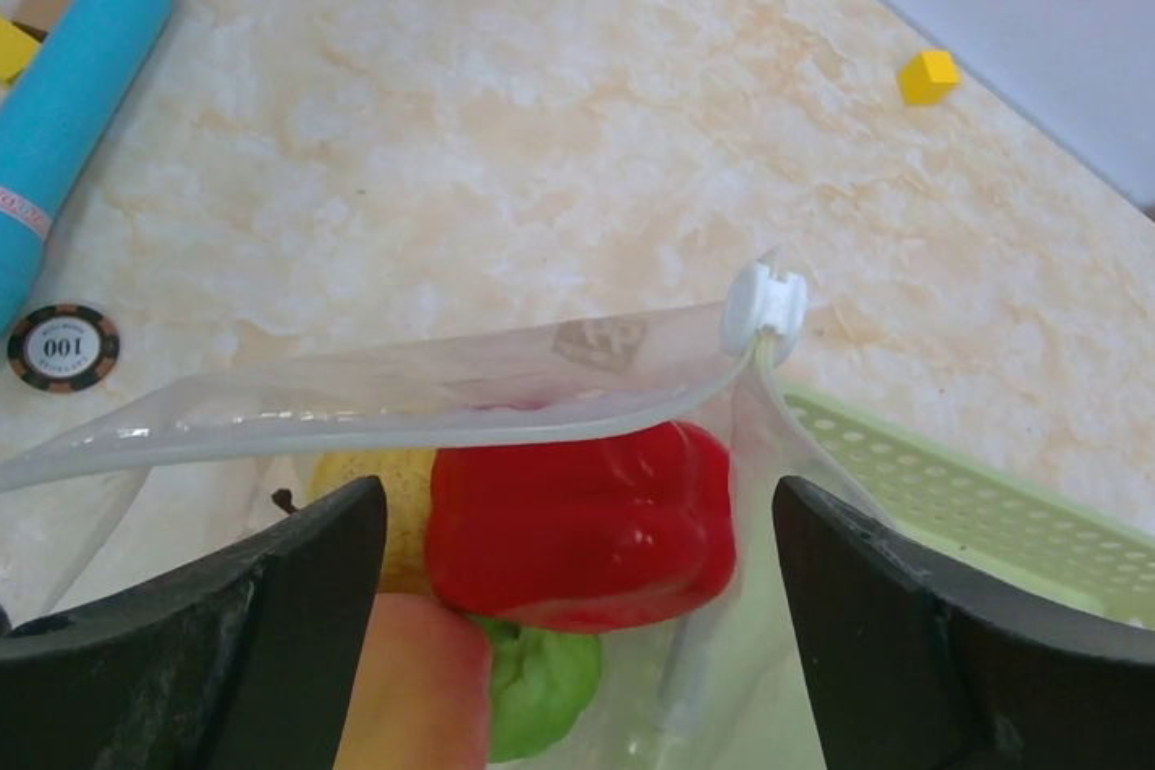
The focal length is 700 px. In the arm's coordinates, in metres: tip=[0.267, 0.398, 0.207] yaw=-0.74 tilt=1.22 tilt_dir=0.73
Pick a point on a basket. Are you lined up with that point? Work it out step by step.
Basket: at (1000, 524)
Where the gripper would land if lowered straight down: (550, 513)
Offset right in the image ≈ 0.254 m
Offset up in the image ≈ 0.025 m
Image right, in the arm's axes = (cos(yaw), sin(yaw)) = (cos(-0.74), sin(-0.74)) = (0.738, -0.674)
Image up, in the arm's axes = (-sin(yaw), cos(yaw)) = (0.674, 0.738)
Move = offset right × image right + offset up × image up = 0.254 × (0.738, -0.674) + 0.025 × (0.674, 0.738) = (0.204, -0.153) m
Goal = tip + move = (0.267, 0.398) + (0.204, -0.153) = (0.471, 0.245) m
Distance to move = √(0.204² + (-0.153)²) = 0.255 m
Lined up (within 0.02 m)? 0.255 ≥ 0.02, so no
